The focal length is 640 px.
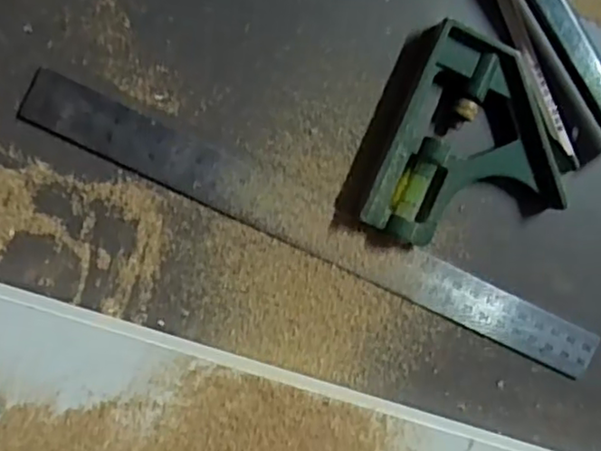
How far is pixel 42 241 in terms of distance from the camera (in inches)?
11.81

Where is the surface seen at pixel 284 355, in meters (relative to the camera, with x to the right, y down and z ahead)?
(-0.008, 0.064, 0.318)

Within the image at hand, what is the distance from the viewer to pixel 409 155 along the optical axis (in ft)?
1.005

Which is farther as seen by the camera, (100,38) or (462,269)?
(462,269)

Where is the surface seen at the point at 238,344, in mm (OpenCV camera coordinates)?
(-30, 58, 314)

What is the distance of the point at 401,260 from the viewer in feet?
1.042

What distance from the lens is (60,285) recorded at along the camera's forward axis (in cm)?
30.2

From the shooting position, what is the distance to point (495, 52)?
0.302 metres

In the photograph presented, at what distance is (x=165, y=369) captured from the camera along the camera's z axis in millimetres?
291

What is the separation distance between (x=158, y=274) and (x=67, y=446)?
0.085 meters

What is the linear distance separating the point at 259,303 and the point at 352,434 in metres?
0.077

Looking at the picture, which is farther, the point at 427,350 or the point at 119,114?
the point at 427,350

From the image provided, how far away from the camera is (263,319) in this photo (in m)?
0.315

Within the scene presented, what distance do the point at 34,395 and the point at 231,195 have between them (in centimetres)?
12.3

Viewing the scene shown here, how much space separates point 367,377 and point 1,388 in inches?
6.64

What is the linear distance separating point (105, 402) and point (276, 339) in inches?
3.27

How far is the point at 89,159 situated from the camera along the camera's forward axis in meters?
0.297

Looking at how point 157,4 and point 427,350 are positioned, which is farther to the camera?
point 427,350

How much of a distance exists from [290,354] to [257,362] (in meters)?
0.020

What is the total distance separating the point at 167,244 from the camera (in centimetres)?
30.6

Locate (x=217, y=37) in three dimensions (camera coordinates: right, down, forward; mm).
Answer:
(-38, -87, 300)
